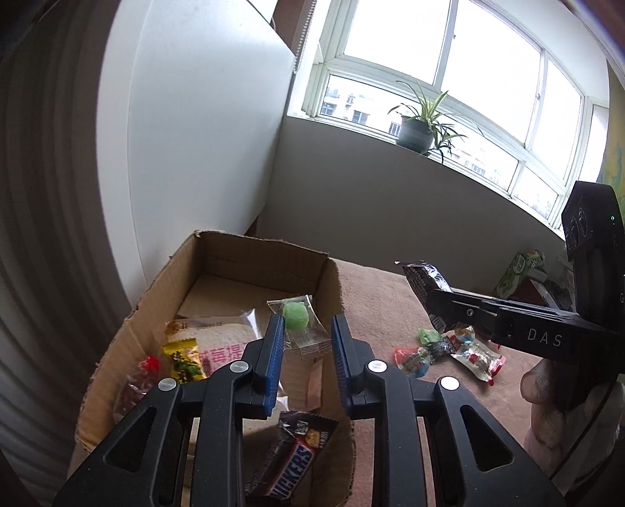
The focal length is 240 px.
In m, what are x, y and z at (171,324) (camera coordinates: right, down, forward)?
(-0.118, 0.057, 0.180)

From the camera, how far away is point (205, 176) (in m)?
0.323

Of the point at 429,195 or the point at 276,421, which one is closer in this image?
the point at 276,421

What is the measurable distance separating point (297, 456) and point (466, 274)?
41.45 inches

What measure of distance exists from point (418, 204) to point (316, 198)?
1.183 feet

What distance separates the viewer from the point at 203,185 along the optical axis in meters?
0.325

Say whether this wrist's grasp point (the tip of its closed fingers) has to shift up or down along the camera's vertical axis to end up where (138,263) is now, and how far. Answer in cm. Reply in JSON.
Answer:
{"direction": "up", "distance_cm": 3.1}

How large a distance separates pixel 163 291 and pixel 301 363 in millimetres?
152

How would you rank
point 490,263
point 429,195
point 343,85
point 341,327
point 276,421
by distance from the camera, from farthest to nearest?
1. point 343,85
2. point 490,263
3. point 429,195
4. point 276,421
5. point 341,327

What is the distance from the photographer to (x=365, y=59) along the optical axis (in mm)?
1054

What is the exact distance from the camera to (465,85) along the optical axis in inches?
40.03

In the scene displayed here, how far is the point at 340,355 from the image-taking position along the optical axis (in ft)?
0.299

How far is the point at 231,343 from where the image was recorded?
17.5 centimetres

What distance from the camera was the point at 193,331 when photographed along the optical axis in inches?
6.97

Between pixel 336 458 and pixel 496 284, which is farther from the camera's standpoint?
pixel 496 284

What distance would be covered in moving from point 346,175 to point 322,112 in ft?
2.789

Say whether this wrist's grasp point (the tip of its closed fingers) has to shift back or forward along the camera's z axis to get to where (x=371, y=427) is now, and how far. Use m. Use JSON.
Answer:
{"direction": "forward", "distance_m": 0.045}

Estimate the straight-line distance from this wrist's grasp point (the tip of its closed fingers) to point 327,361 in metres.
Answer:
0.096

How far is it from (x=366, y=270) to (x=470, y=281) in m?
0.833

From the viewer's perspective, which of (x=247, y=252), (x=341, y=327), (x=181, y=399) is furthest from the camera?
(x=247, y=252)

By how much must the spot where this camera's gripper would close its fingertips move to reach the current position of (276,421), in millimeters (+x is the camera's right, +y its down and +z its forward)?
(-21, 75, 5)

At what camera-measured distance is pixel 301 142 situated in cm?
69.7

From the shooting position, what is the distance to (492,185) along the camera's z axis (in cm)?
130.7

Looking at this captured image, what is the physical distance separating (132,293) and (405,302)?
0.358 metres

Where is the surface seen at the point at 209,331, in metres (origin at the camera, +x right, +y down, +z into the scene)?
(-0.081, 0.059, 0.180)

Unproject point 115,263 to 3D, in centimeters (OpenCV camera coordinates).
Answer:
(-16.7, 0.4, 16.0)

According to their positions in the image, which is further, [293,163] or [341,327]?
[293,163]
